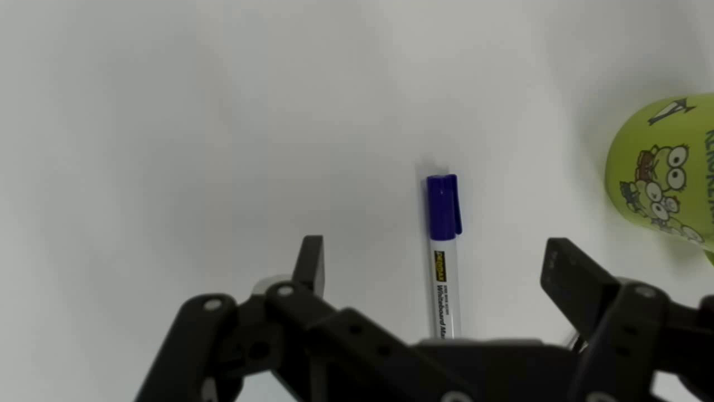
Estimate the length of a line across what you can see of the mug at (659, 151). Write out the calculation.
Actual size ≈ 7.5 cm
Edges: (659, 100), (659, 230)
Apparent size = 230 − 100 = 130 px
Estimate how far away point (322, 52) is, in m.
0.232
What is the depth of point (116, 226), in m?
0.242
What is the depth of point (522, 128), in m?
0.246
